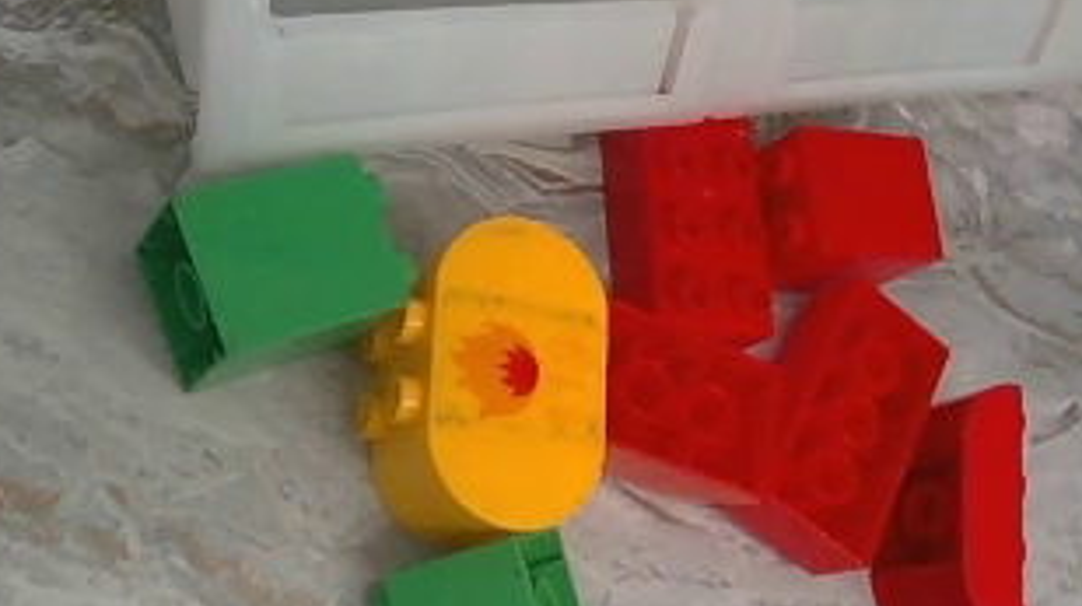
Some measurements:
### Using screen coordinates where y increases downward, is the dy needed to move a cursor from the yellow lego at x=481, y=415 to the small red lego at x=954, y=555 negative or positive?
Positive

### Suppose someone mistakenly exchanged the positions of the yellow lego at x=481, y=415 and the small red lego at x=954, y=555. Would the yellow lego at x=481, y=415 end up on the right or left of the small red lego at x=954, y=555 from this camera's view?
Right

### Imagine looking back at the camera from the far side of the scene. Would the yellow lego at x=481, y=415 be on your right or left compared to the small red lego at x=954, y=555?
Right

